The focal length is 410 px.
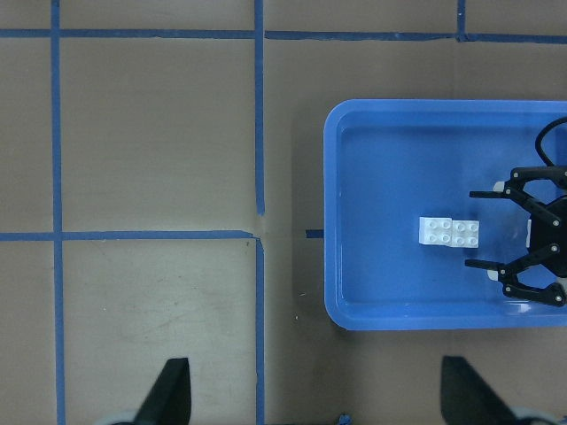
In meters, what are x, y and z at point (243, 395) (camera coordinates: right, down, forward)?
(-0.054, 0.226, 0.504)

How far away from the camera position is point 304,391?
0.506 m

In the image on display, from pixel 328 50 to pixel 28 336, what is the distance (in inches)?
19.75

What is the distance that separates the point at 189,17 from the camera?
49.2 cm

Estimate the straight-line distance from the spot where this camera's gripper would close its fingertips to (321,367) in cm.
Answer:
37.1

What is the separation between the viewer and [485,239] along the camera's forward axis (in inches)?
19.98

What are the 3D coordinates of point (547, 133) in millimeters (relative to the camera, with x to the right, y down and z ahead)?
(323, -97, 506)

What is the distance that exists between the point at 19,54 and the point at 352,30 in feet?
1.309

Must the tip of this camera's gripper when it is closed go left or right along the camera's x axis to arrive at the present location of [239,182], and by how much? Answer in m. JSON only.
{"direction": "left", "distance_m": 0.070}

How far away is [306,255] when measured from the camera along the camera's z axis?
1.647ft

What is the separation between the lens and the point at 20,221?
49.0 cm

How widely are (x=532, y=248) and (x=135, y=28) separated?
50.8 centimetres

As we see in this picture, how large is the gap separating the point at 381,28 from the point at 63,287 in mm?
497

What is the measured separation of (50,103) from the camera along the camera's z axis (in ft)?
1.601

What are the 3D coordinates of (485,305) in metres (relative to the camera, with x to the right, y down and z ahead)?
(0.244, 0.116, 0.503)

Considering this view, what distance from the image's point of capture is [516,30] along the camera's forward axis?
50.4 cm

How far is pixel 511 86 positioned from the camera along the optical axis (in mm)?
505

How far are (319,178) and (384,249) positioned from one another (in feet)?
0.387

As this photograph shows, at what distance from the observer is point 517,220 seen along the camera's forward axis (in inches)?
19.99

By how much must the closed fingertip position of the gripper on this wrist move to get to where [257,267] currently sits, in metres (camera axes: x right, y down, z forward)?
(-0.049, 0.010, 0.340)

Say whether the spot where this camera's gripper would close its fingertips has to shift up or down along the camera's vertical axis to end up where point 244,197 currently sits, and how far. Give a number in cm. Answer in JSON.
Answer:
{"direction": "up", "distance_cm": 7.6}

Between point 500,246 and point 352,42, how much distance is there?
0.312 meters
